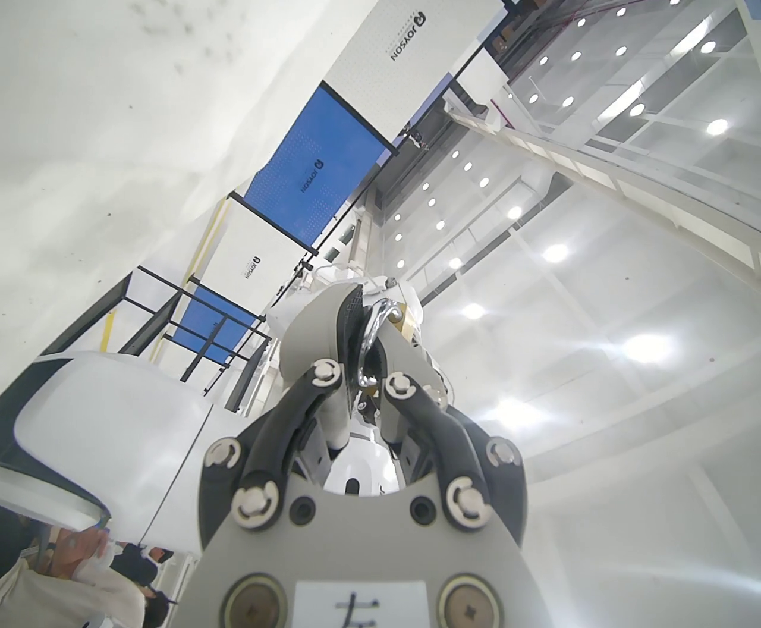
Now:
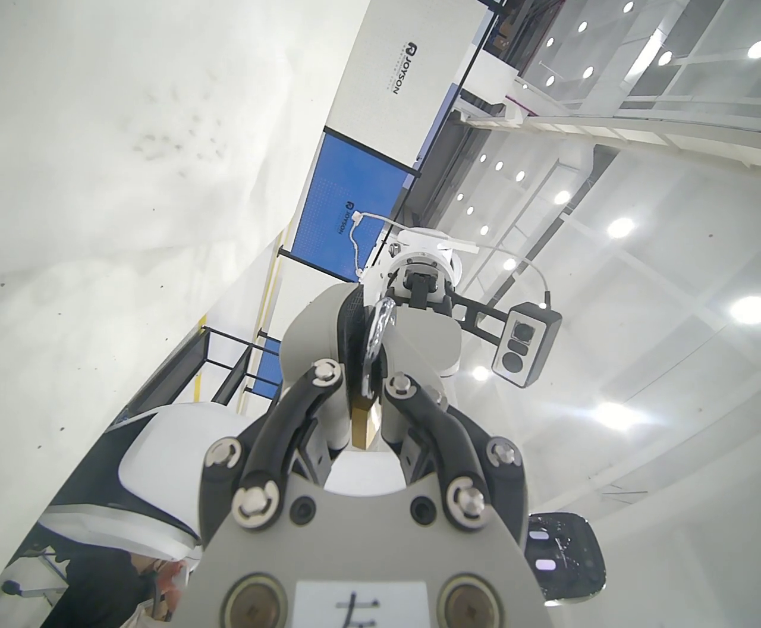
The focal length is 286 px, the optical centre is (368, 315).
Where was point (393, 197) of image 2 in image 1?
[365, 169]
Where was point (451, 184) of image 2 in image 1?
[420, 171]
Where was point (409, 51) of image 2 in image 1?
[417, 20]
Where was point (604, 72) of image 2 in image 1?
[582, 106]
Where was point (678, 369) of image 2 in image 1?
[572, 384]
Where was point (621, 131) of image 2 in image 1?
[581, 165]
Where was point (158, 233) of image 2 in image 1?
[127, 142]
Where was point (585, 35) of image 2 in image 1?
[575, 65]
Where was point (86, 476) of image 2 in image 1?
out of view
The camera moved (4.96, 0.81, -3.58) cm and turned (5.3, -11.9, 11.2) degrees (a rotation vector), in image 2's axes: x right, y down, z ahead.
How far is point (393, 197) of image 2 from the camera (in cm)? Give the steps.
Same point in image 1: (365, 169)
Lens distortion: small
With the camera's turn undone = (365, 169) rotated by (-5.3, 11.9, -11.2) degrees = (398, 197)
Shift in x = 398 − 393 = 5 px, too small to triangulate
Estimated depth ≈ 308.2 cm
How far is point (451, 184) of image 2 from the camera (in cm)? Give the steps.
Same point in image 1: (420, 171)
Lens distortion: small
With the camera's turn undone = (420, 171) rotated by (-5.3, 11.9, -11.2) degrees = (453, 183)
Shift in x = 453 − 451 = 2 px, too small to triangulate
Estimated depth ≈ 1229.0 cm
